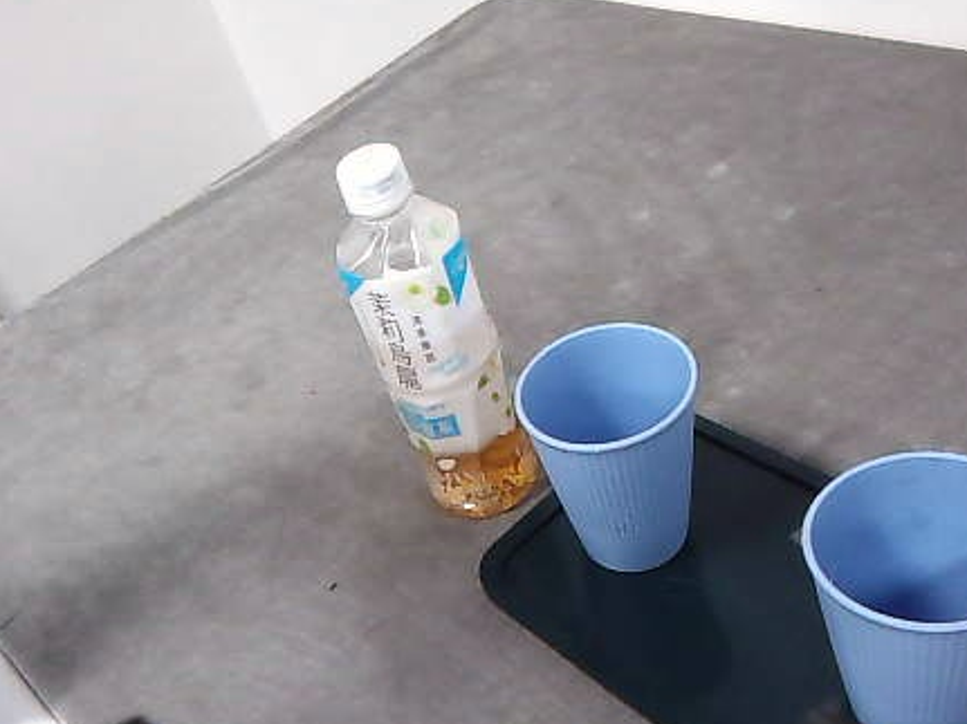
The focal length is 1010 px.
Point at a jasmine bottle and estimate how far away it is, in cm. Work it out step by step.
Position in the image: (429, 348)
Opposite edges: (372, 349), (487, 311)
Size in the image = sqrt((487 - 372)^2 + (349 - 311)^2) = 121 px
Actual size ≈ 5.9 cm
Depth = focal length * actual size / size in the image = 1010 * 5.9 / 121 = 49.2 cm
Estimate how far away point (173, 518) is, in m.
0.639
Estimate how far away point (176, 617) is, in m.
0.582
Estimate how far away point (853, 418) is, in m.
0.547
